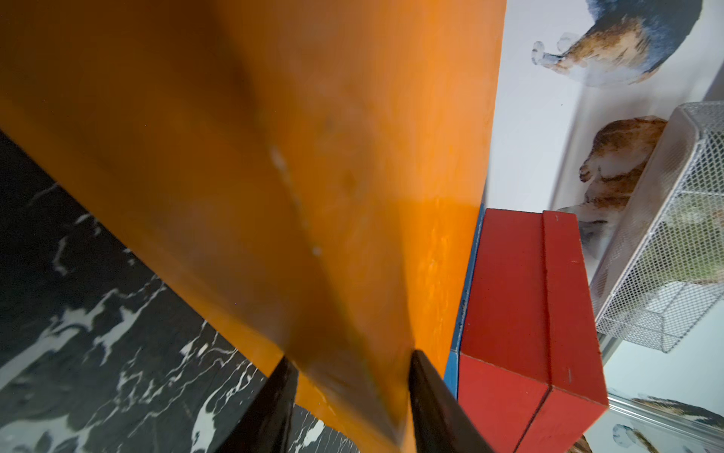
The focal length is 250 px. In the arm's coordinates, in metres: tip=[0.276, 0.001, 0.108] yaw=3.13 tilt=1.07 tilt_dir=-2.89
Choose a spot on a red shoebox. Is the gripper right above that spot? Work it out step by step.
Red shoebox: at (531, 385)
Spot straight below the gripper: (355, 365)
Error right in the picture ≈ 0.192 m
Error up in the picture ≈ -0.133 m
Picture right, in the arm's axes = (cos(yaw), sin(yaw)) = (cos(3.13), sin(3.13)) = (-1.000, 0.012)
Picture up, in the arm's axes = (-sin(yaw), cos(yaw)) = (-0.012, -1.000)
Move = error right × picture right + error up × picture up = 0.192 × (-1.000, 0.012) + (-0.133) × (-0.012, -1.000) = (-0.190, 0.135) m
Target = tip + move = (0.276, 0.001) + (-0.190, 0.135) = (0.086, 0.136) m
Length of the move = √((-0.190)² + 0.135²) = 0.233 m
Lined up (within 0.02 m)? 0.233 ≥ 0.02, so no
